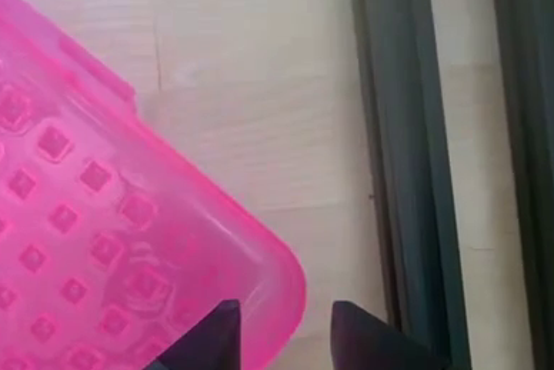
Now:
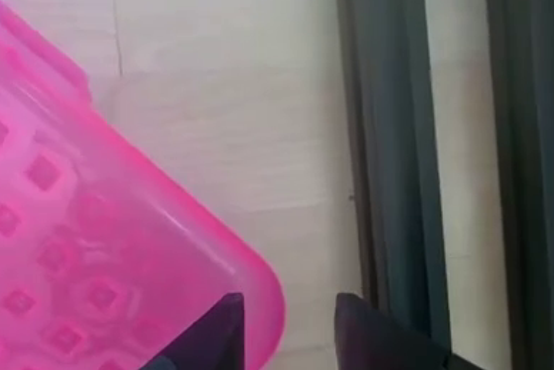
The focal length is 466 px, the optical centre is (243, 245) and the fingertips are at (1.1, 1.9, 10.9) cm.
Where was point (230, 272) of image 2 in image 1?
[260, 263]
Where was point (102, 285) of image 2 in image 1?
[146, 274]
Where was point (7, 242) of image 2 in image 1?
[65, 237]
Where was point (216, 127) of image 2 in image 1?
[248, 133]
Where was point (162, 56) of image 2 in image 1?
[200, 72]
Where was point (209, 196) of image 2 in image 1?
[242, 195]
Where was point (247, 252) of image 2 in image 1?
[277, 245]
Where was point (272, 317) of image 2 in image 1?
[294, 304]
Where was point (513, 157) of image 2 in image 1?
[526, 157]
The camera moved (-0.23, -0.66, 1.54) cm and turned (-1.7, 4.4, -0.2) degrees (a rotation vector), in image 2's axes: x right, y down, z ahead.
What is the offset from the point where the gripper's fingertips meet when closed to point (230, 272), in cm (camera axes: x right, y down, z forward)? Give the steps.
Same point in image 1: (260, 263)
Lens distortion: small
Corrected for the turn = (260, 263) rotated by (1.7, -4.4, 0.2) degrees = (224, 249)
Parallax in y = 249 - 272 = -23 px
Pixels from centre = 249 - 245 = 4 px
Depth = (focal length * move down - pixels from centre * move ahead) / parallax = (466 * (-0.66) - 4 * 1.54) / (-23) = (-307.56 - 6.16) / (-23) = -313.72 / (-23) = 13.6 cm
Right of the camera = (x - centre x) * depth / focal length = (230 - 243) * 13.6 / 466 = -0.4 cm
Down from the camera = (y - centre y) * depth / focal length = (272 - 245) * 13.6 / 466 = 0.8 cm
Offset = (right, down, depth) - fingertips = (-0.4, 0.8, 13.6) - (1.1, 1.9, 10.9) = (-1.5, -1.1, 2.7) cm
If I closed now, would that point be between the fingertips? no
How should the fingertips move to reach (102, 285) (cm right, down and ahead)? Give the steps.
Same point in image 1: (146, 274)
Lens distortion: small
Corrected for the turn = (146, 274) rotated by (1.7, -4.4, 0.2) degrees = (108, 260)
Parallax in y = 260 - 285 = -25 px
Pixels from centre = 260 - 245 = 15 px
Depth = (focal length * move down - pixels from centre * move ahead) / parallax = (466 * (-0.66) - 15 * 1.54) / (-25) = (-307.56 - 23.1) / (-25) = -330.66 / (-25) = 13.2 cm
Right of the camera = (x - centre x) * depth / focal length = (102 - 243) * 13.2 / 466 = -4.0 cm
Down from the camera = (y - centre y) * depth / focal length = (285 - 245) * 13.2 / 466 = 1.1 cm
Offset = (right, down, depth) - fingertips = (-4.0, 1.1, 13.2) - (1.1, 1.9, 10.9) = (-5.1, -0.8, 2.3) cm
If I closed now, would that point be between the fingertips? no
